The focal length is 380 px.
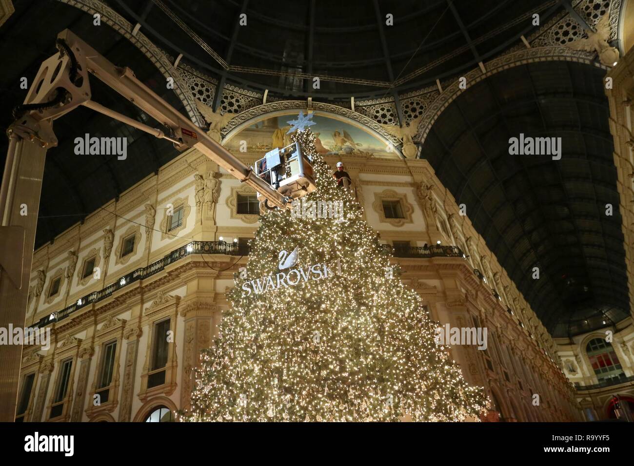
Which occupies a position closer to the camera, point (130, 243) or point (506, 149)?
point (130, 243)

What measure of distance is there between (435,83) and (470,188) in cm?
910

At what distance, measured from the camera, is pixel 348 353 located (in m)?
9.40

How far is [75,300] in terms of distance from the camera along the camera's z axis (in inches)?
857

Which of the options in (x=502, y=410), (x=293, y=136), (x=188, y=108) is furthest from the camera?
(x=188, y=108)

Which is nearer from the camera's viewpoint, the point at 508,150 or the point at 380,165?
the point at 380,165

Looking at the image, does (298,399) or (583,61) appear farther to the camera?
(583,61)

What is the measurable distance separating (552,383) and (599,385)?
47.8ft

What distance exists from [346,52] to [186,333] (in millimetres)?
18857

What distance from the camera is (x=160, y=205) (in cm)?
2120

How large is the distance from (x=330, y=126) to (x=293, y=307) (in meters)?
16.3

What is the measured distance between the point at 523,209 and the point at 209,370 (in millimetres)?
33798

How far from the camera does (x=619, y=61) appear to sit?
563 inches

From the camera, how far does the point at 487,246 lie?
1273 inches

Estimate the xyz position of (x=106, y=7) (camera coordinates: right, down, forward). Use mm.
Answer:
(-9959, -10649, 18125)

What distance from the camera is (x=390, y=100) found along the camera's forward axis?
24875 millimetres

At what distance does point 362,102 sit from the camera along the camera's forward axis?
80.9 ft

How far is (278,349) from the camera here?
9.55 meters

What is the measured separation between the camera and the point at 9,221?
4.33 m

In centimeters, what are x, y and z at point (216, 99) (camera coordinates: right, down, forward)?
(-582, -777, 2228)

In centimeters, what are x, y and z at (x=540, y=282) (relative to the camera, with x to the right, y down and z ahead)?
(2615, 580, 4500)

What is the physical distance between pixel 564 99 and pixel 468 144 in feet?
20.3

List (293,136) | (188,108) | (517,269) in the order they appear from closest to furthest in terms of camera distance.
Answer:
(293,136) < (188,108) < (517,269)
